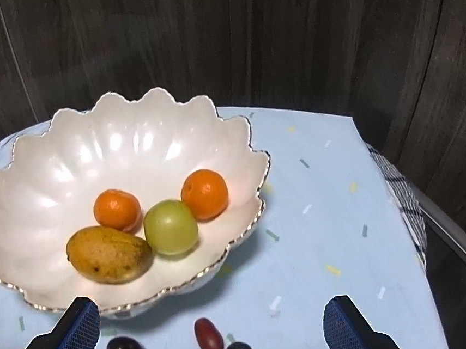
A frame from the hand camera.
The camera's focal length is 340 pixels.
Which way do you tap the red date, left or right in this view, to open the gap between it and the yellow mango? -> Right
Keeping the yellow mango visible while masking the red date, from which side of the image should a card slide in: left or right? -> Right
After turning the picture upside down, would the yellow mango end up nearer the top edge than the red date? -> No
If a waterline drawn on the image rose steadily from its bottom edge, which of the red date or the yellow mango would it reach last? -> The yellow mango
